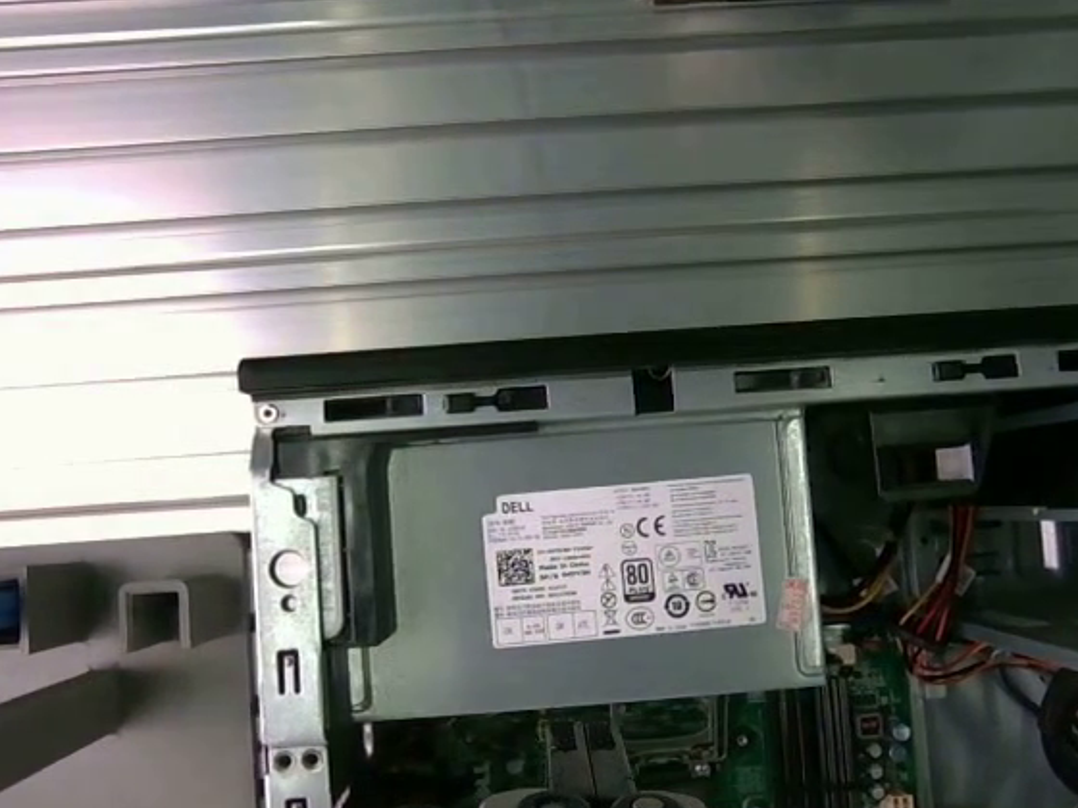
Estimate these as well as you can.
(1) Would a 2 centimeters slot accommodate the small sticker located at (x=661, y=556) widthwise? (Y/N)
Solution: N
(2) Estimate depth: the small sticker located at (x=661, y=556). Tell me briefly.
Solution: Maybe 21.5 centimeters.
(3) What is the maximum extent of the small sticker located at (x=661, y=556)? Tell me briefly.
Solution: It comes to about 7.7 centimeters.
